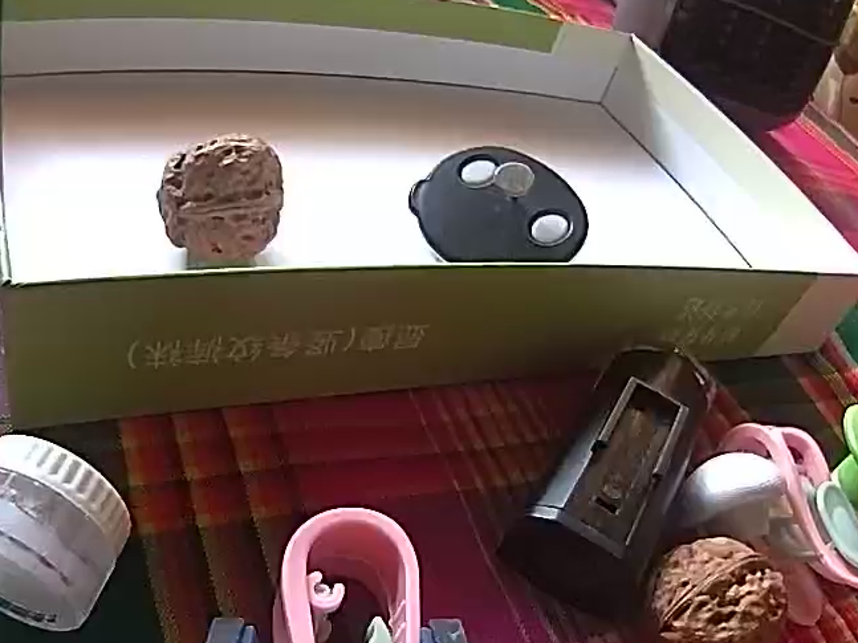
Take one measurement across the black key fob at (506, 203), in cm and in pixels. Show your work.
Physical span ≈ 4.5 cm
Edge pixels: (410, 203), (581, 203)
Span in the image = 581 − 410 = 171 px
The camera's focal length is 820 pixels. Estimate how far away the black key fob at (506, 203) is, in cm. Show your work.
Depth = focal length × physical span / span in the image = 820 × 4.5 / 171 = 21.6 cm
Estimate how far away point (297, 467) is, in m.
0.156
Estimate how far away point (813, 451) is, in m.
0.169
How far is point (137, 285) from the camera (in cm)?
12.8
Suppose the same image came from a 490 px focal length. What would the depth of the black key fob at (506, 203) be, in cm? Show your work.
Depth = focal length × physical span / span in the image = 490 × 4.5 / 171 = 12.9 cm
